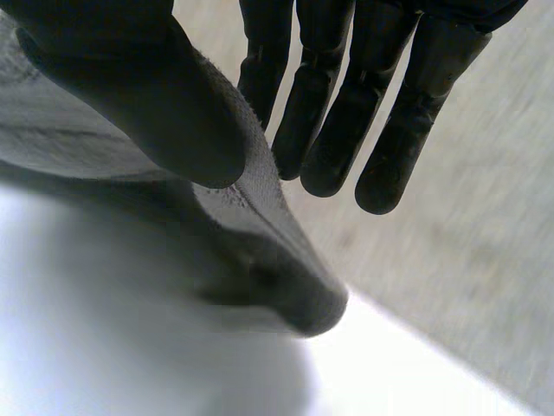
(1) Which one is closer up, the spot at 181,14 or the spot at 437,202? Tell me briefly.
Solution: The spot at 437,202 is closer.
(2) What depth does the camera see the spot at 384,287 at, in inches? Tell me briefly.
Solution: It's 22.0 inches away.
(3) Quick one: depth of the spot at 504,44, in inches? Tell me briefly.
Solution: Maybe 19.1 inches.
(4) The spot at 439,169 is how far from the camera, in inches? Tell me briefly.
Solution: It's 20.6 inches away.
(5) How far back from the lens is the spot at 465,211, in inches? Tell me briefly.
Solution: Estimated at 20.0 inches.
